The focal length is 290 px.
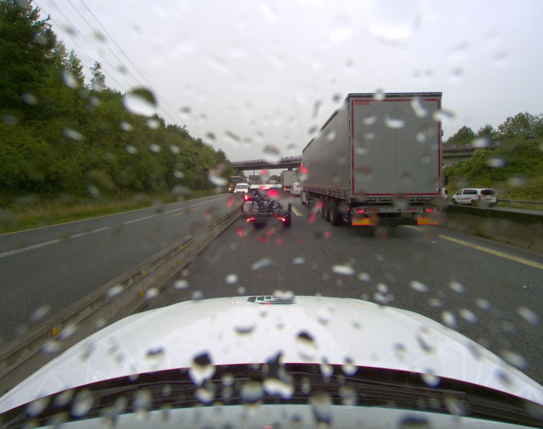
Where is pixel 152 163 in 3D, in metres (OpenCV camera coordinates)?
(-12.36, -5.22, 29.83)

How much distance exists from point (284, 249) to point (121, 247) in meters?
4.69

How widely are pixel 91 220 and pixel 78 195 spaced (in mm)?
7524

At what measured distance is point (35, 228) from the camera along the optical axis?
11.3 meters

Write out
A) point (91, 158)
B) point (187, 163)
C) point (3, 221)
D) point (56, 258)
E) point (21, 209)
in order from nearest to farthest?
point (56, 258), point (3, 221), point (21, 209), point (91, 158), point (187, 163)

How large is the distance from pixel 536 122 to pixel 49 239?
77809 millimetres

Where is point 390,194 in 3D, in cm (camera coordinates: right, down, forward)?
(317, -55, 790)

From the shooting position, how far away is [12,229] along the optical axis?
34.1 feet

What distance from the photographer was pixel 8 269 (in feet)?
18.6

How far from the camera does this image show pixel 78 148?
775 inches

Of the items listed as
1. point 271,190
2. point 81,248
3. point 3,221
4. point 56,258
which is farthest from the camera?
point 3,221

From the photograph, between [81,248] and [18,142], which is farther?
[18,142]

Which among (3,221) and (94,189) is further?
(94,189)

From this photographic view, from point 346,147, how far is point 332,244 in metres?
2.60

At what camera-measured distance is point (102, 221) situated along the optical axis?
42.8 ft

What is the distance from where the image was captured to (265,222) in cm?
964

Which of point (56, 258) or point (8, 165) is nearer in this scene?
point (56, 258)

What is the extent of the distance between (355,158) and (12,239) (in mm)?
10345

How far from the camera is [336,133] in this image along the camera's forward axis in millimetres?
7884

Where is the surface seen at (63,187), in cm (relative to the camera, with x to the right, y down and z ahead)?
(-1300, -170, 1809)

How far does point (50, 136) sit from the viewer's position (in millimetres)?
18649

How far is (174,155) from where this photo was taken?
36.6 m

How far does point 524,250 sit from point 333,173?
14.9 ft
